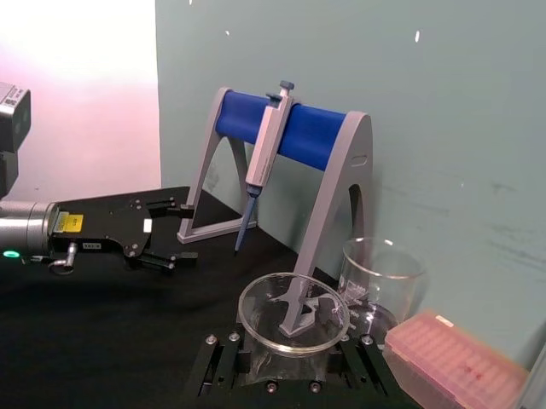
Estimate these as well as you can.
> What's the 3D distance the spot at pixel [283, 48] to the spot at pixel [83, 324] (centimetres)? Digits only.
50.1
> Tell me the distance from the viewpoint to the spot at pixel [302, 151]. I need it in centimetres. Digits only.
41.5
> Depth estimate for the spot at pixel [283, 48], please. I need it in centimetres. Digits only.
56.1
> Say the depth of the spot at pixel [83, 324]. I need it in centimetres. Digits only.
40.0
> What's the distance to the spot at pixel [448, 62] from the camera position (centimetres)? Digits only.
36.1
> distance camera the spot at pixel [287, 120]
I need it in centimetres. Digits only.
43.5
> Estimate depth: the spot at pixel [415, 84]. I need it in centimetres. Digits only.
39.4
